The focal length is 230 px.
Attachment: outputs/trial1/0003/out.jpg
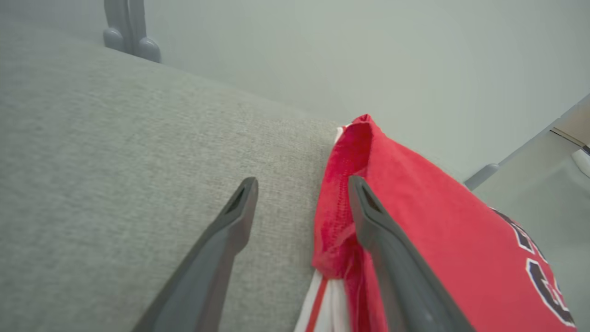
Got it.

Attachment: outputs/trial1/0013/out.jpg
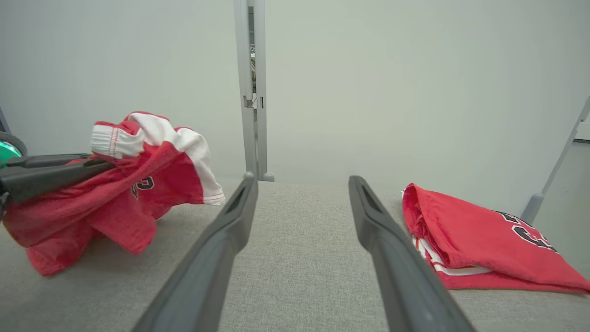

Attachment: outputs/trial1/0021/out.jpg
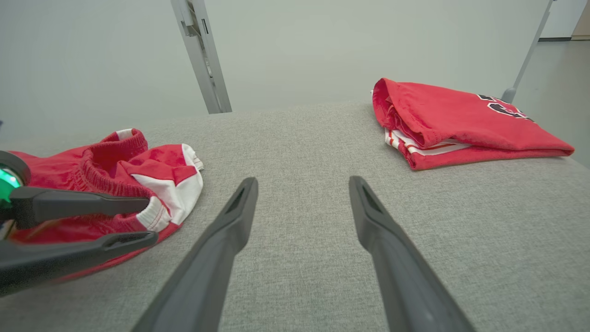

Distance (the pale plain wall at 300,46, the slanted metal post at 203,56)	0.28 metres.
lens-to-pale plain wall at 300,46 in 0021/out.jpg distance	0.64 metres.
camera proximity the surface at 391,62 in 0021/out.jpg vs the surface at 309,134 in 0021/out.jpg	The surface at 309,134 in 0021/out.jpg.
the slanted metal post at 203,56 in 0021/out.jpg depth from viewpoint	0.65 metres.
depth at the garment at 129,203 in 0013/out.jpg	0.23 metres.
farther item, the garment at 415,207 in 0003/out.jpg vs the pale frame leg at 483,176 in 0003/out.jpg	The pale frame leg.
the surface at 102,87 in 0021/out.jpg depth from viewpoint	0.68 metres.
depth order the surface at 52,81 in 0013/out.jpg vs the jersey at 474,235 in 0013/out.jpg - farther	The surface at 52,81 in 0013/out.jpg.
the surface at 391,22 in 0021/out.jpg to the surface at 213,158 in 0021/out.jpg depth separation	0.33 metres.
